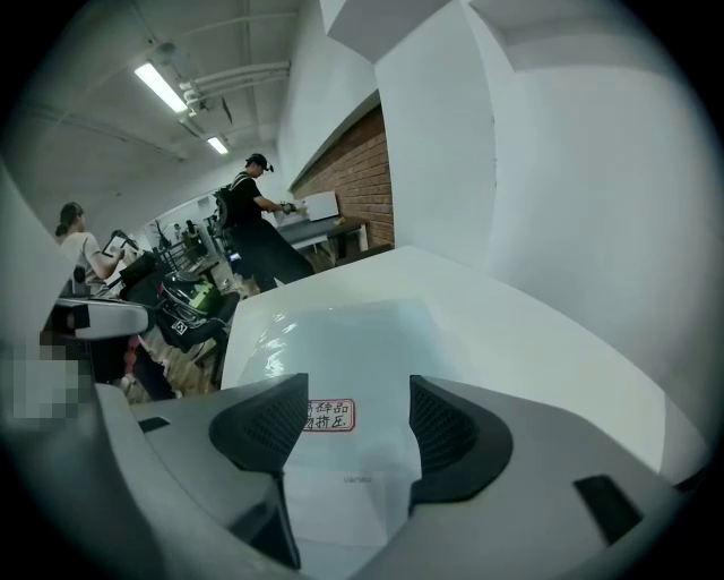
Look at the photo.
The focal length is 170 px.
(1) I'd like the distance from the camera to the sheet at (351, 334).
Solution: Close to 284 millimeters.
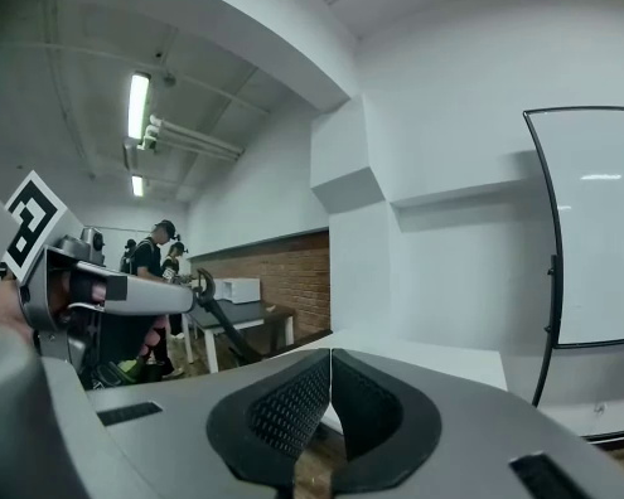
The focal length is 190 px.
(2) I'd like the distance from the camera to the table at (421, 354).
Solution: Close to 644 millimeters.
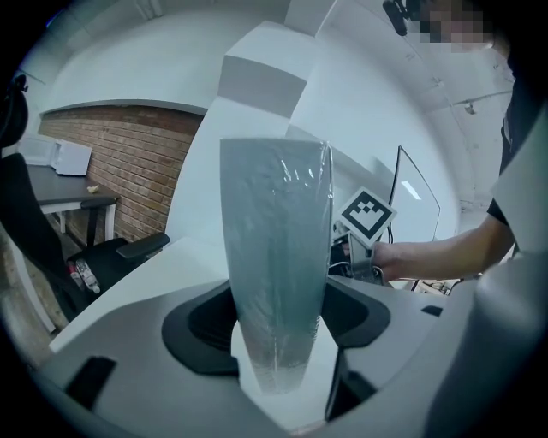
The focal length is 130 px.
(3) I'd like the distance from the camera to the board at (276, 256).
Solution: Close to 78 millimeters.
